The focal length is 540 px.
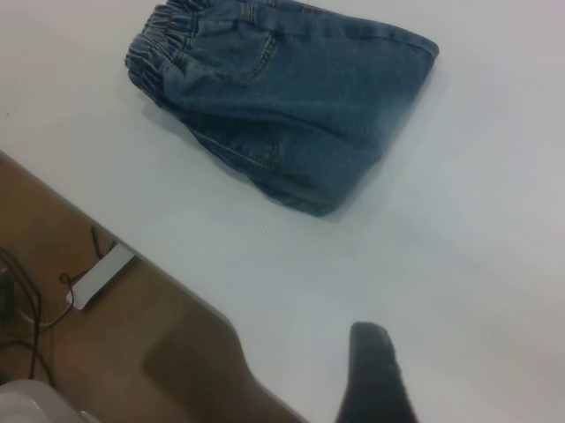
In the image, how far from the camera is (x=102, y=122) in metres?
0.549

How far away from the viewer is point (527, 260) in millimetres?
436

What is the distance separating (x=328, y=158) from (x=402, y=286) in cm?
12.0

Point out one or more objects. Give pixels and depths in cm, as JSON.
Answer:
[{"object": "pants", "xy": [292, 96], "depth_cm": 46.9}, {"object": "white power strip", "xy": [99, 274], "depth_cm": 146.3}]

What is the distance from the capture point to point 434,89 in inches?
21.18

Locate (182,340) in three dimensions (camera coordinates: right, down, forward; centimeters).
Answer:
(-24.7, 31.9, 138.2)

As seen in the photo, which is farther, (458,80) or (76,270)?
(76,270)

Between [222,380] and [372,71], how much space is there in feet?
3.317

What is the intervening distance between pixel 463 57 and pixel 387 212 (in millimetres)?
208

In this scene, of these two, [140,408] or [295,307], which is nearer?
[295,307]

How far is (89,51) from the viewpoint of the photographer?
61.2 cm

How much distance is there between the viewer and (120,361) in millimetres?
1369

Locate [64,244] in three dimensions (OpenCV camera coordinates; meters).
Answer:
(-0.620, 0.082, 1.565)

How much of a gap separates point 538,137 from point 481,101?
2.47 inches

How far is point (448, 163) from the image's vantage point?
49.0 cm

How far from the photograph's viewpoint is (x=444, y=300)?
42.2 cm

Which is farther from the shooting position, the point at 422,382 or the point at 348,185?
the point at 348,185

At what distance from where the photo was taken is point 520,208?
1.512 feet
